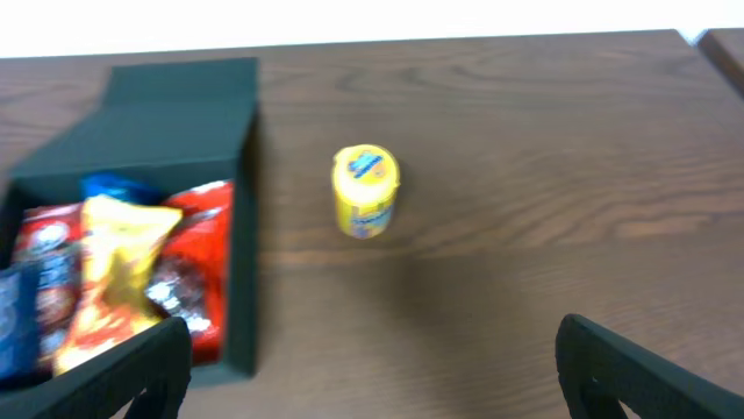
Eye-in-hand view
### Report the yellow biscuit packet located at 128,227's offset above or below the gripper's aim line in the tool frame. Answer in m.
down 0.061 meters

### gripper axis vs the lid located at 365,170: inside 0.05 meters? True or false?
true

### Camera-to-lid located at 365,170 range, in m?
0.321 meters

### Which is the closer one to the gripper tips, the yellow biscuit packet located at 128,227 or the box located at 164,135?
the yellow biscuit packet

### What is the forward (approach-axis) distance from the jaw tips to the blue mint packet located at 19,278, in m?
0.160 meters

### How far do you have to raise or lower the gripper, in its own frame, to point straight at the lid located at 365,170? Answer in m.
down 0.033 meters

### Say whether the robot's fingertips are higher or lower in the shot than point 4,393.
higher

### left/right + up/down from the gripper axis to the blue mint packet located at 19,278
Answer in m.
left 0.264 meters, down 0.094 meters

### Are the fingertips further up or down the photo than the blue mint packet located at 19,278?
down

